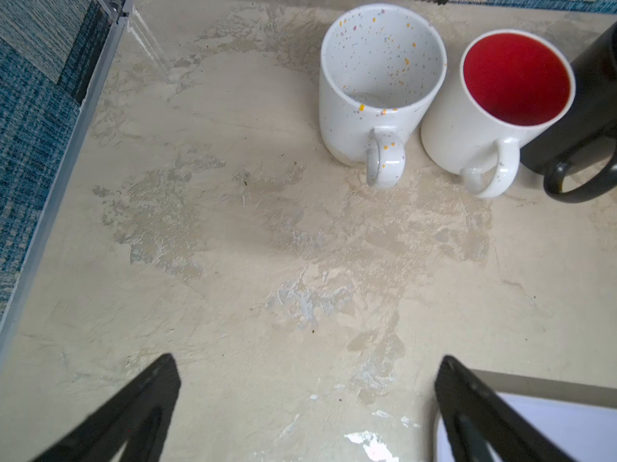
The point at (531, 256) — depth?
about 24.0 centimetres
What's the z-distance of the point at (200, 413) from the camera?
about 21.7 centimetres
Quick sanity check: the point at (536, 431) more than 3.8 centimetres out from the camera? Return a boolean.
true
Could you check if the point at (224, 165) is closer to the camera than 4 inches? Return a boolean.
false
